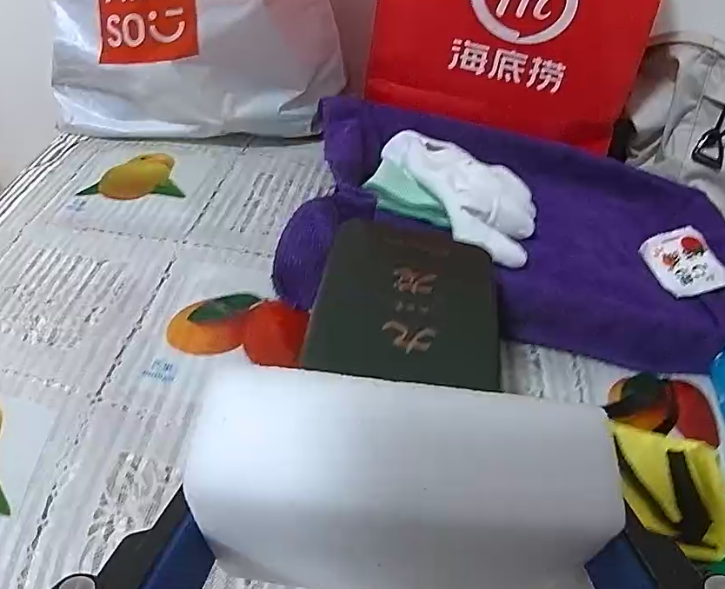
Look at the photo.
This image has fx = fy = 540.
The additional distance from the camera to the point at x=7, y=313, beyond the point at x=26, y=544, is 89 millimeters.
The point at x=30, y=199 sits 345 millimeters from the camera.
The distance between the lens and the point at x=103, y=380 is 243 millimeters.
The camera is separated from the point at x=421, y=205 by 363 millimeters.
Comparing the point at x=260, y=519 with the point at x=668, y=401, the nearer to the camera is the point at x=260, y=519.
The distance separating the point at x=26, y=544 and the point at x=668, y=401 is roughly 348 millimeters.
